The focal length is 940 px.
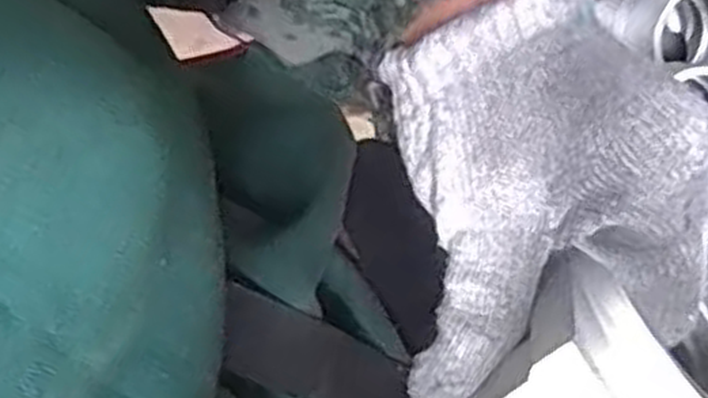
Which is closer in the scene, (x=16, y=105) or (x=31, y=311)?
(x=16, y=105)

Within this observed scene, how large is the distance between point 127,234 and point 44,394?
38mm

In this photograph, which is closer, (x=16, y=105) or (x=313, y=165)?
(x=16, y=105)

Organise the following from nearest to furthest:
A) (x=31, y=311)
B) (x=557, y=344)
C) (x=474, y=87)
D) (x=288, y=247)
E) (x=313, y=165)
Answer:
(x=31, y=311)
(x=557, y=344)
(x=474, y=87)
(x=288, y=247)
(x=313, y=165)

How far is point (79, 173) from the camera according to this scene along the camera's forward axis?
190mm

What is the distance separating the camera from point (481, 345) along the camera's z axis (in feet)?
0.78

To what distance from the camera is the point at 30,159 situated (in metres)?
0.18

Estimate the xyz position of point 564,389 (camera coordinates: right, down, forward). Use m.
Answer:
(0.051, 0.046, 0.220)

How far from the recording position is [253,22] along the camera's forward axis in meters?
0.29

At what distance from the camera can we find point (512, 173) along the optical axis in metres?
0.24

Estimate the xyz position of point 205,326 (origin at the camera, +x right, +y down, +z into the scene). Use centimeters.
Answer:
(-4.0, 3.5, 25.4)

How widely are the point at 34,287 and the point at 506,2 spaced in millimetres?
135

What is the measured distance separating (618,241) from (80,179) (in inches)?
5.04

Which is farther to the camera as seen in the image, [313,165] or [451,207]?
[313,165]

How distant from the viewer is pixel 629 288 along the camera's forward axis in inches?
9.12

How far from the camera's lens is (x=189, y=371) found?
24.6 centimetres

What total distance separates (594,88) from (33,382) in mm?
148

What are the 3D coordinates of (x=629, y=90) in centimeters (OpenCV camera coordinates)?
(6.9, -2.7, 23.3)

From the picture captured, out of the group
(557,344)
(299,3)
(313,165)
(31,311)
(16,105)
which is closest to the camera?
(16,105)

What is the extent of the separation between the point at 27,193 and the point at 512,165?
0.12 metres

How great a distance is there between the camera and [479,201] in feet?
0.79

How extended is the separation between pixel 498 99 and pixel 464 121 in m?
0.01

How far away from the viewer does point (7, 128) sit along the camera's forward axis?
0.17 meters
